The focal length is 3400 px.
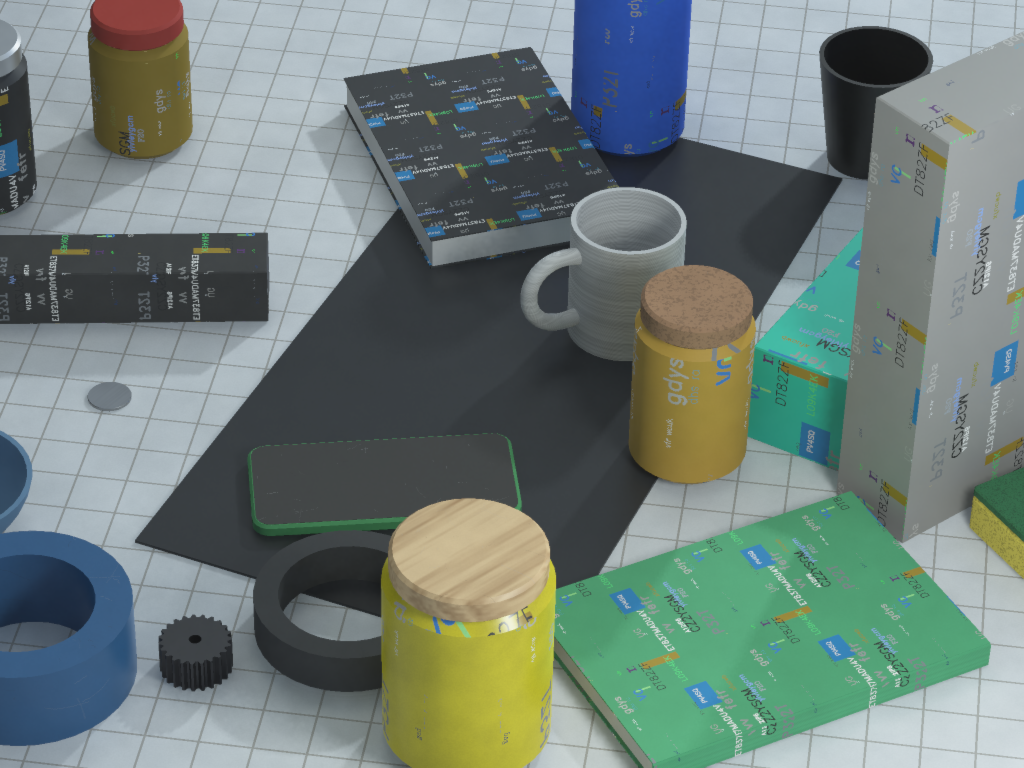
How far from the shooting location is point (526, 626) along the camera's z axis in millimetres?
1680

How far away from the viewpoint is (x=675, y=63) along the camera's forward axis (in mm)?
2148

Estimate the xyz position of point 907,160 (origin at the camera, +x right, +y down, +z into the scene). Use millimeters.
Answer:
(205, -116, 1759)

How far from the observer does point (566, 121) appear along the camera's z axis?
7.138 ft

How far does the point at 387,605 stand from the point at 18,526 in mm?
292

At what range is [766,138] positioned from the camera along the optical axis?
2.208 meters

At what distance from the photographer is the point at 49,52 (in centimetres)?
227.2

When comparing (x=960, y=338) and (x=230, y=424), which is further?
(x=230, y=424)

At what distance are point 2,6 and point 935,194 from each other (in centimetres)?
81.5

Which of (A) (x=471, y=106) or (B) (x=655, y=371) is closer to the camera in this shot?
(B) (x=655, y=371)

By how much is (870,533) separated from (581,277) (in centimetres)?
24.6

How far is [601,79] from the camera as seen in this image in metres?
2.148

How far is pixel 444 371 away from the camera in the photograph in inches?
78.94

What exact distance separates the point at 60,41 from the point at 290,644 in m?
0.649

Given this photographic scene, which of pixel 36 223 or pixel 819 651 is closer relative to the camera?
pixel 819 651

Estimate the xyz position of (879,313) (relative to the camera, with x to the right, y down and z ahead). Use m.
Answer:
(0.198, -0.038, 1.828)

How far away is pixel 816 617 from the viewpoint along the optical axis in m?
1.818

